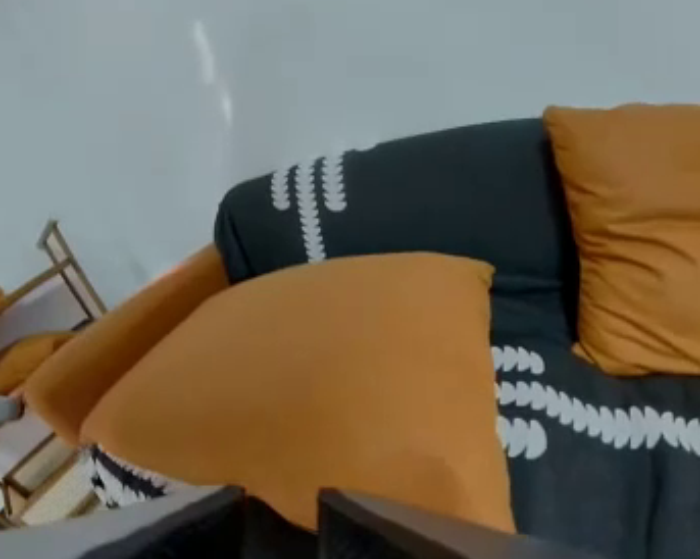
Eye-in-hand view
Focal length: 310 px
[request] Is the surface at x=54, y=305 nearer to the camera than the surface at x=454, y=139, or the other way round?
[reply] surface at x=454, y=139
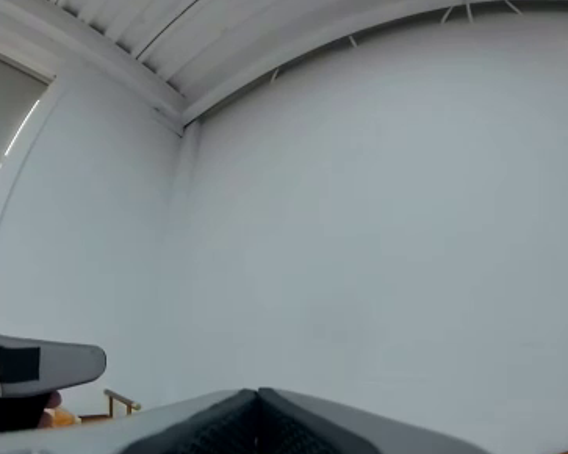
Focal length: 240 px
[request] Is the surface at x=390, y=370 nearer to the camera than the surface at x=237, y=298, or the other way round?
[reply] surface at x=390, y=370
